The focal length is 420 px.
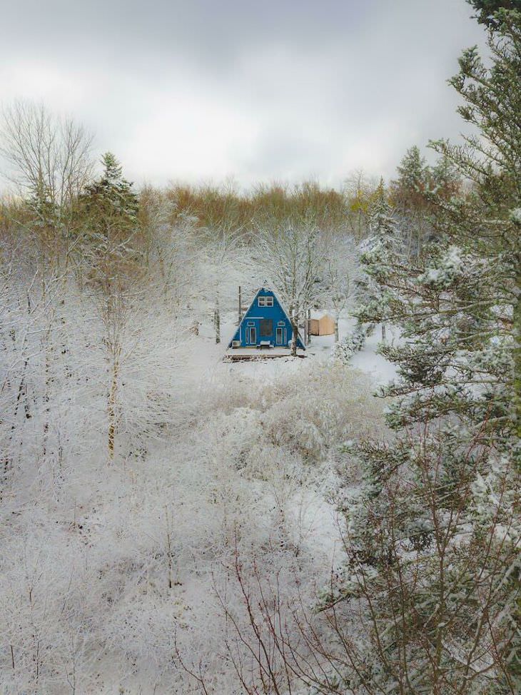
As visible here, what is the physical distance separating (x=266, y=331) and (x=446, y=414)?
2253cm

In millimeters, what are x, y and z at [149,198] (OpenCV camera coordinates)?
(-9636, -12982, 36719)

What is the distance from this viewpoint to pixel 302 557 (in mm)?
11836

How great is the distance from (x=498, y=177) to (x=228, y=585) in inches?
429

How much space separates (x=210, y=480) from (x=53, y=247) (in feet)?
40.6

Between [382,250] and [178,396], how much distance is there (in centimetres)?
1446

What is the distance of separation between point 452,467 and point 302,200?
38863mm

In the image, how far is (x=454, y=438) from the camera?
6438 millimetres

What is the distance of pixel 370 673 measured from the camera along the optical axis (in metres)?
5.03

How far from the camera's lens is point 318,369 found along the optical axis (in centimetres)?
2006

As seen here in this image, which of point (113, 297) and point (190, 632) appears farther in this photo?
point (113, 297)

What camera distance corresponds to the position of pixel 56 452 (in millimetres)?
15344

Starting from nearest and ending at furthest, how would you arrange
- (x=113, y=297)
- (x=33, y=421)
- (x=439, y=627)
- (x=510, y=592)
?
(x=439, y=627) → (x=510, y=592) → (x=33, y=421) → (x=113, y=297)

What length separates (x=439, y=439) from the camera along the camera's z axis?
6.62 meters

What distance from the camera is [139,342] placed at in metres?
17.9

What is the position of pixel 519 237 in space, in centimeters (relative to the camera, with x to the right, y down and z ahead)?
(341, -145, 556)

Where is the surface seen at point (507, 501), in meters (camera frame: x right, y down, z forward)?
(3.14, 1.95, 5.37)

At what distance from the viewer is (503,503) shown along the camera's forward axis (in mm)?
5191

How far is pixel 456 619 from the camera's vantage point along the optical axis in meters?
6.38

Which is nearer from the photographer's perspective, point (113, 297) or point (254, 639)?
point (254, 639)

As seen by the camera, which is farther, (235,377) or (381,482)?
(235,377)

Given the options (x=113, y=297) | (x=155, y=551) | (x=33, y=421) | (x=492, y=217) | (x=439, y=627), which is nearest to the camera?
(x=439, y=627)

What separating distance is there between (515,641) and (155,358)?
15283 mm
